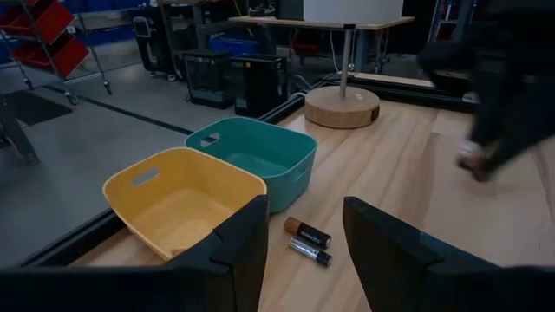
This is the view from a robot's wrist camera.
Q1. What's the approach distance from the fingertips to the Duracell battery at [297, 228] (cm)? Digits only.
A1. 14.7

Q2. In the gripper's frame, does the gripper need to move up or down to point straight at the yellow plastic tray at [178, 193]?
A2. down

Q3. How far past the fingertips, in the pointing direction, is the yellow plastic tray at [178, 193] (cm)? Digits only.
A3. 21.3

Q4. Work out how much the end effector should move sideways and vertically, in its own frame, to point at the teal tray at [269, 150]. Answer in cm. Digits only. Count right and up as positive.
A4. [-2.5, -6.8]

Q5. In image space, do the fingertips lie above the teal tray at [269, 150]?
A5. no

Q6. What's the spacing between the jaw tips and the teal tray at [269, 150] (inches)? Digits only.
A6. 11.3

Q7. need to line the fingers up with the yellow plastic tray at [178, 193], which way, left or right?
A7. left

